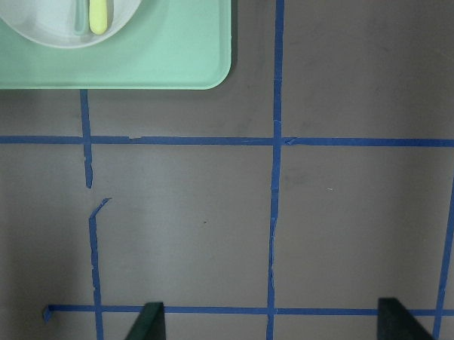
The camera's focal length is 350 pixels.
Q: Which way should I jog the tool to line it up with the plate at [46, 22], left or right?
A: left
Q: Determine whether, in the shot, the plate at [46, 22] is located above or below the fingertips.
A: above
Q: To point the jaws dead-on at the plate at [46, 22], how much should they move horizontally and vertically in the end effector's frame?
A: left: 250 millimeters, then up: 222 millimeters
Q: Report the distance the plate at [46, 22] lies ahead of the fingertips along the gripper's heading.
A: 279 millimeters
